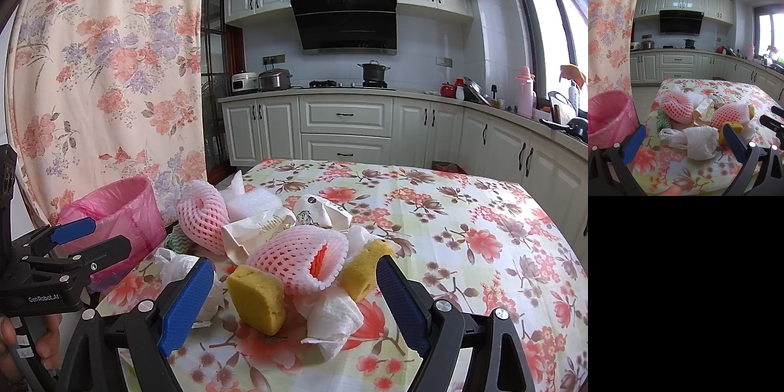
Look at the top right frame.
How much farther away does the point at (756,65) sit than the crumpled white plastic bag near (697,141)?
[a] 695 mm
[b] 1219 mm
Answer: [a]
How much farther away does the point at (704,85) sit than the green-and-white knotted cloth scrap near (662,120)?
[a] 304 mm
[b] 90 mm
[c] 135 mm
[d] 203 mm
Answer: [a]
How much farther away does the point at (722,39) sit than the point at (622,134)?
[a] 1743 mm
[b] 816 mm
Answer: [a]
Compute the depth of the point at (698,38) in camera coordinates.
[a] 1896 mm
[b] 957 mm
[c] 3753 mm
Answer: [a]
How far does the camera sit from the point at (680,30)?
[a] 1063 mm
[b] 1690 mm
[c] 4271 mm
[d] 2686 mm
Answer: [b]
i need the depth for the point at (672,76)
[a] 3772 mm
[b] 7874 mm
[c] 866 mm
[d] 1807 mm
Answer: [d]
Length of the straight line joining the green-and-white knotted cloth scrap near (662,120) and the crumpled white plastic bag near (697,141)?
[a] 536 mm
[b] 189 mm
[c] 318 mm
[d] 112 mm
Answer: [d]
